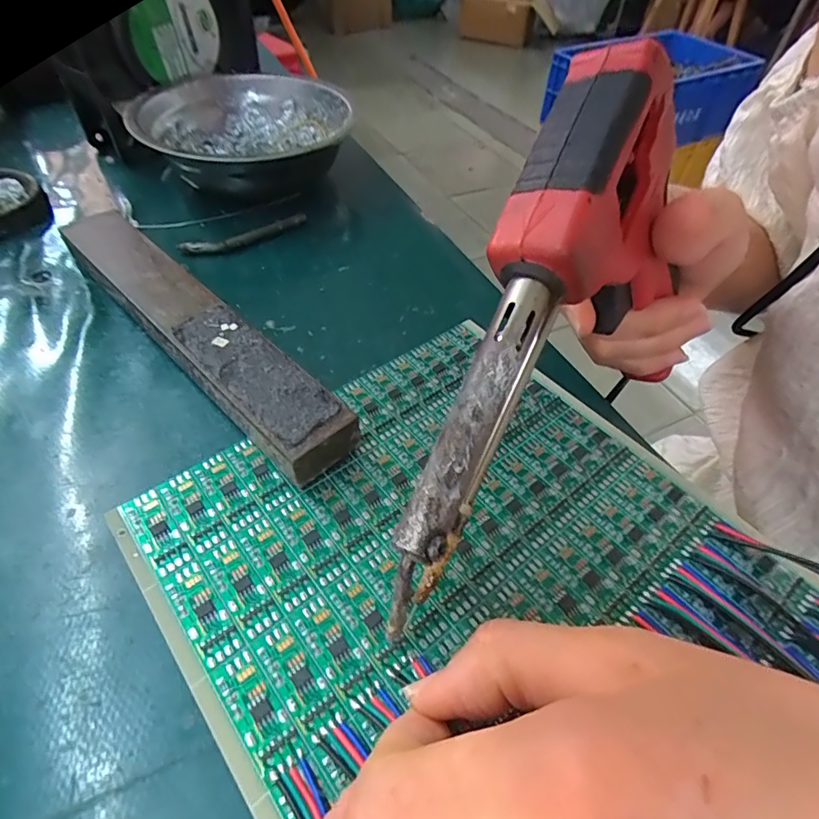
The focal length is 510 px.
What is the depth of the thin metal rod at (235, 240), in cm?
27.0
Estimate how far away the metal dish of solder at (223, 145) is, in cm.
30.8
